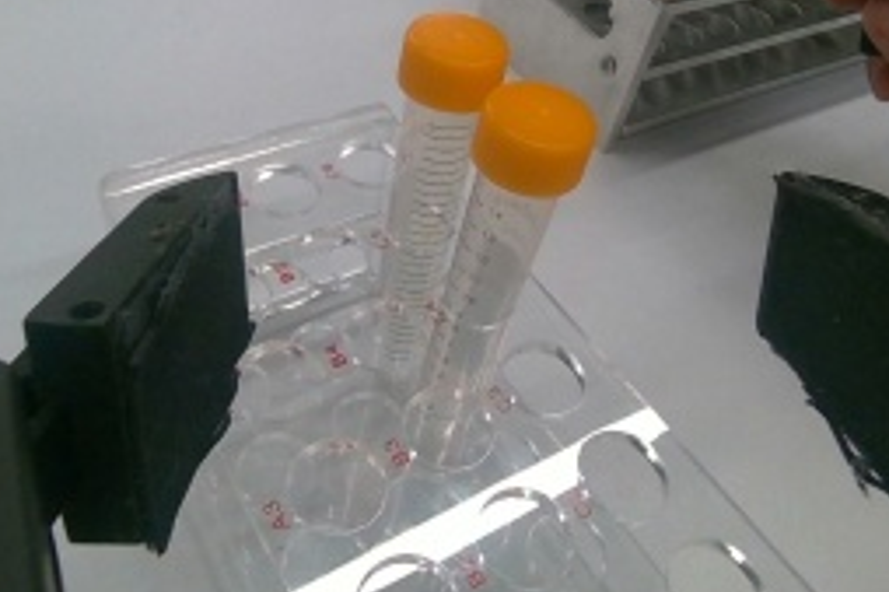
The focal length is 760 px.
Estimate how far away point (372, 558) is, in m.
0.127
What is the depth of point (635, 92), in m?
0.310
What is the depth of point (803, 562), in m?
0.210
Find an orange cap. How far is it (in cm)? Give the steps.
Pixel: (537, 124)
Edge pixels: (482, 123), (589, 155)
Size in pixels = √((589 - 482)² + (155 - 123)²) = 112 px
True size ≈ 1.9 cm
Depth = focal length · true size / size in pixels = 760 · 1.9 / 112 = 12.9 cm
